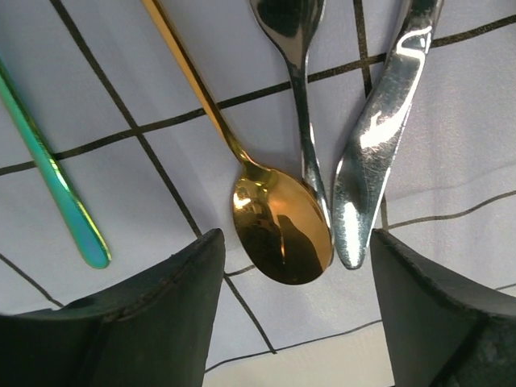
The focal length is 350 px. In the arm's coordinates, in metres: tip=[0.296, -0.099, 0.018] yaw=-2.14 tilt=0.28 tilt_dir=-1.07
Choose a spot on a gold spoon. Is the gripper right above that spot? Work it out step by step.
Gold spoon: at (280, 230)
Going straight down, the gripper lands at: (297, 236)
Offset right in the image: about -0.007 m
Offset up in the image: about 0.005 m
Image right, in the arm's axes = (cos(yaw), sin(yaw)) = (cos(-2.14), sin(-2.14)) = (-0.539, -0.842)
Image up, in the arm's axes = (-sin(yaw), cos(yaw)) = (0.842, -0.539)
Move = offset right * image right + offset up * image up = -0.007 * (-0.539, -0.842) + 0.005 * (0.842, -0.539) = (0.008, 0.003) m
Target = tip + move = (0.296, -0.099) + (0.008, 0.003) = (0.304, -0.096) m
Distance to move = sqrt(0.008^2 + 0.003^2) = 0.009 m
Lined up (within 0.02 m)? 0.009 < 0.02, so yes
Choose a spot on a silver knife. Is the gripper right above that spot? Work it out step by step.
Silver knife: at (372, 137)
Going straight down, the gripper lands at: (297, 236)
Offset right in the image: about 0.031 m
Offset up in the image: about 0.041 m
Image right, in the arm's axes = (cos(yaw), sin(yaw)) = (cos(-2.14), sin(-2.14)) = (-0.539, -0.842)
Image up, in the arm's axes = (-sin(yaw), cos(yaw)) = (0.842, -0.539)
Move = offset right * image right + offset up * image up = 0.031 * (-0.539, -0.842) + 0.041 * (0.842, -0.539) = (0.018, -0.048) m
Target = tip + move = (0.296, -0.099) + (0.018, -0.048) = (0.314, -0.147) m
Distance to move = sqrt(0.018^2 + (-0.048)^2) = 0.051 m
Lined up (within 0.02 m)? 0.051 >= 0.02, so no
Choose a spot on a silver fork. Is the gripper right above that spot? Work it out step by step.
Silver fork: at (302, 121)
Going straight down, the gripper lands at: (297, 236)
Offset right in the image: about 0.004 m
Offset up in the image: about 0.049 m
Image right, in the arm's axes = (cos(yaw), sin(yaw)) = (cos(-2.14), sin(-2.14)) = (-0.539, -0.842)
Image up, in the arm's axes = (-sin(yaw), cos(yaw)) = (0.842, -0.539)
Move = offset right * image right + offset up * image up = 0.004 * (-0.539, -0.842) + 0.049 * (0.842, -0.539) = (0.039, -0.030) m
Target = tip + move = (0.296, -0.099) + (0.039, -0.030) = (0.335, -0.129) m
Distance to move = sqrt(0.039^2 + (-0.030)^2) = 0.049 m
Lined up (within 0.02 m)? 0.049 >= 0.02, so no
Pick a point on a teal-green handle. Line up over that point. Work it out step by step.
Teal-green handle: at (38, 154)
Going straight down, the gripper lands at: (297, 236)
Offset right in the image: about -0.088 m
Offset up in the image: about 0.045 m
Image right, in the arm's axes = (cos(yaw), sin(yaw)) = (cos(-2.14), sin(-2.14)) = (-0.539, -0.842)
Image up, in the arm's axes = (-sin(yaw), cos(yaw)) = (0.842, -0.539)
Move = offset right * image right + offset up * image up = -0.088 * (-0.539, -0.842) + 0.045 * (0.842, -0.539) = (0.085, 0.050) m
Target = tip + move = (0.296, -0.099) + (0.085, 0.050) = (0.381, -0.049) m
Distance to move = sqrt(0.085^2 + 0.050^2) = 0.099 m
Already lined up (within 0.02 m)? 0.099 >= 0.02, so no
